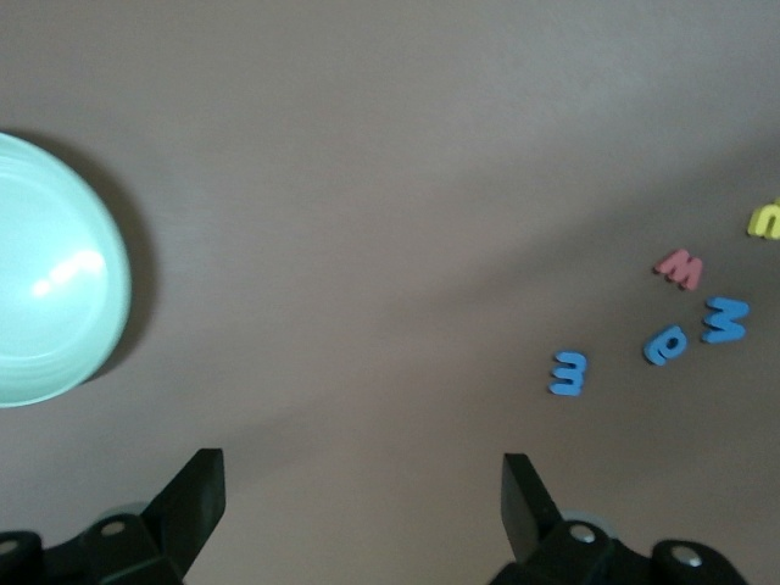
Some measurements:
Could you tell me the side and height adjustment to line the gripper up with the green plate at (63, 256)? Roughly is fine. Write numbers in words. Answer: twenty-four centimetres left; eight centimetres up
Would a 9.7 centimetres advance of the TCP along its approach vector fall short of the green plate? Answer: yes
